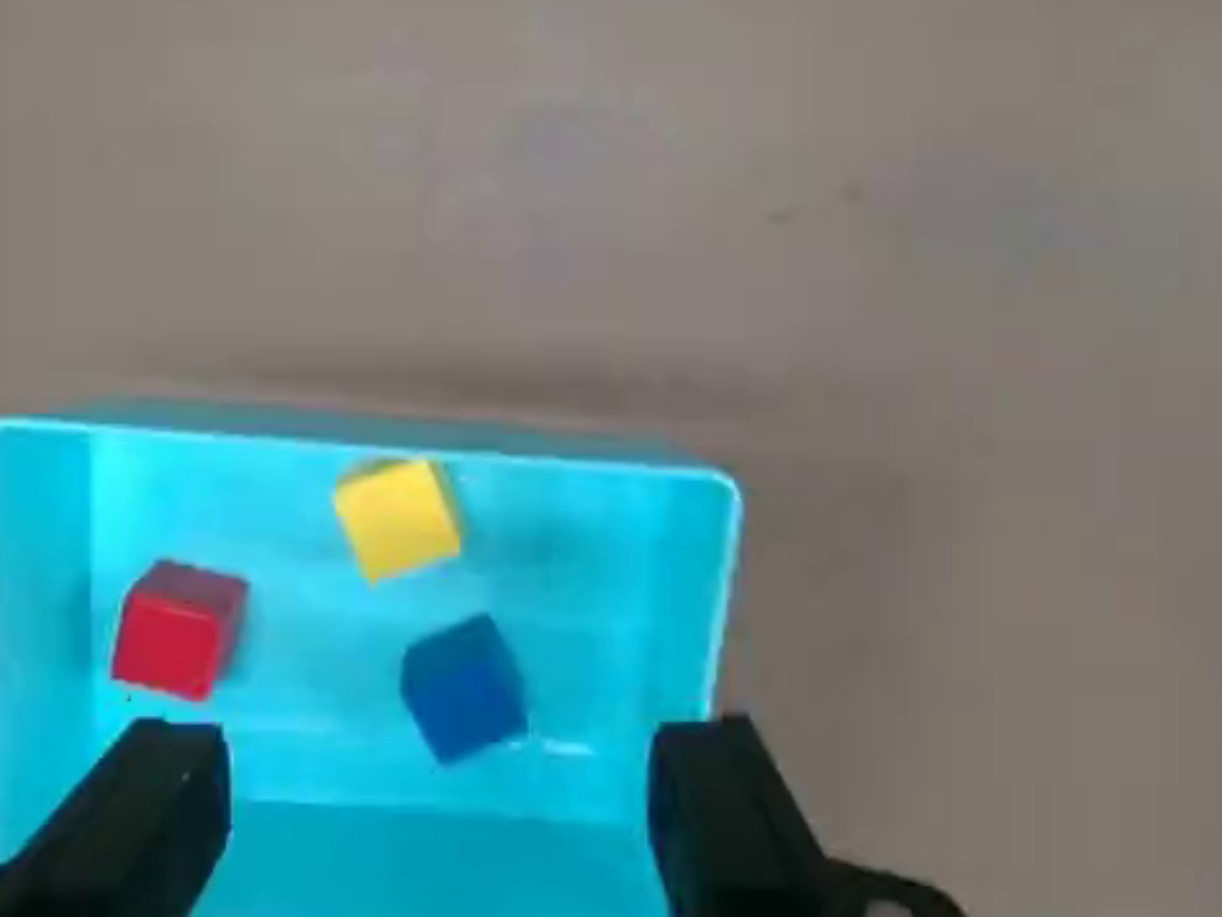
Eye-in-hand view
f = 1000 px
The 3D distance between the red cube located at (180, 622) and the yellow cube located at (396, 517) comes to 11.8 cm.
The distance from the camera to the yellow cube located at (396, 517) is 46.5 cm.
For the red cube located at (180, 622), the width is 5.4 cm.
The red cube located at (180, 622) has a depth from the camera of 47.7 cm.
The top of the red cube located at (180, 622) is 5.1 cm above the table.
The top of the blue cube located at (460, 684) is 5.5 cm above the table.
